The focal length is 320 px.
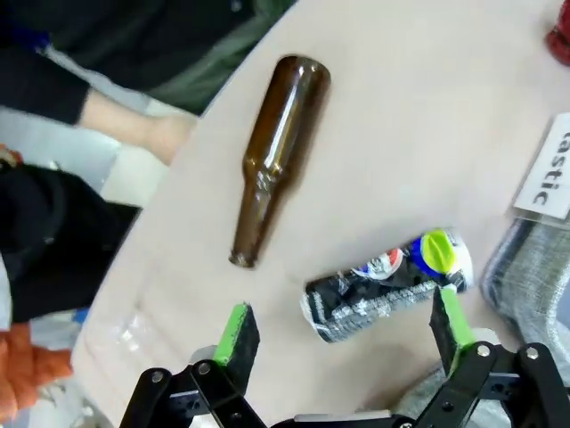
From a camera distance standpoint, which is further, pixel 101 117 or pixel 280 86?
pixel 101 117

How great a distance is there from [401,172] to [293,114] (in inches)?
4.29

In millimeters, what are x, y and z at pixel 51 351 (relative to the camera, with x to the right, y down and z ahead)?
(-554, 315, 577)

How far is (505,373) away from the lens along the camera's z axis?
7.9cm

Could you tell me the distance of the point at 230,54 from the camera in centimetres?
40.2

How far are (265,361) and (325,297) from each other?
0.382 ft

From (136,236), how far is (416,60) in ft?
1.209

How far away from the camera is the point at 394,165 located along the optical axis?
279 mm

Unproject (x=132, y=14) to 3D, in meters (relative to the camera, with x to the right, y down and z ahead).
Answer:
(-0.177, -0.236, 0.293)

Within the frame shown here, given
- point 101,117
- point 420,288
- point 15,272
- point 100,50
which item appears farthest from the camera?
point 15,272

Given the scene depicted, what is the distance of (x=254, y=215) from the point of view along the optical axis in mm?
276

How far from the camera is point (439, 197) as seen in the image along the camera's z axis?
0.265 meters

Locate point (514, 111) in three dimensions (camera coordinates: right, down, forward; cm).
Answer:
(22.1, -10.4, 24.4)

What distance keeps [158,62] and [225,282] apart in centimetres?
29.9

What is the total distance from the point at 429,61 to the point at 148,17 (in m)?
0.318

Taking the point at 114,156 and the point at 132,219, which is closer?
the point at 132,219

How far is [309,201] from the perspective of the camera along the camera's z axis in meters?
0.302

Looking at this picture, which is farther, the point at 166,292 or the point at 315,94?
the point at 166,292

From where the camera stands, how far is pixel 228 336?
120 mm

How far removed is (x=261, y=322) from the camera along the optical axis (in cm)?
30.7

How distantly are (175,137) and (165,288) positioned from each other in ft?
0.648

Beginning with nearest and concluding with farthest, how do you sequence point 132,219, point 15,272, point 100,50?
point 100,50, point 15,272, point 132,219

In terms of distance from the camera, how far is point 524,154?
240 mm
